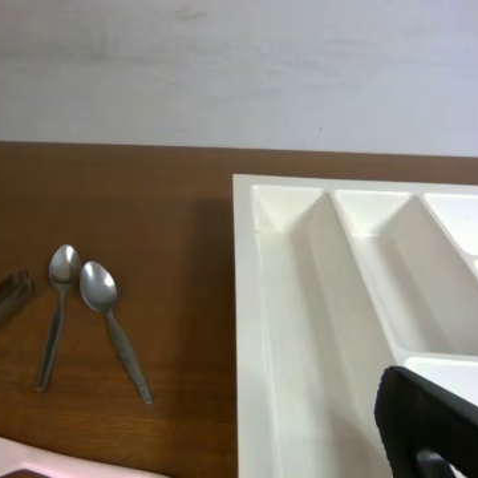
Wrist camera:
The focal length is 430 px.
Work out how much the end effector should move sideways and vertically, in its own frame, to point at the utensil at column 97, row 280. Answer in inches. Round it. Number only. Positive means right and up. (-3, -4)
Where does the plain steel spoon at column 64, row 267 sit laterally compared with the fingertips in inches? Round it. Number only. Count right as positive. -4
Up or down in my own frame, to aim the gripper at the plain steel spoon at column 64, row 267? down
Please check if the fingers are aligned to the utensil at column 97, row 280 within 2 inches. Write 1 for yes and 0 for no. 0
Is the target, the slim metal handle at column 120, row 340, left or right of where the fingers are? left
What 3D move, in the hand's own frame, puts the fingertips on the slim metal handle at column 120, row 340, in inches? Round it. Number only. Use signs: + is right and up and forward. (-2, -5, 7)
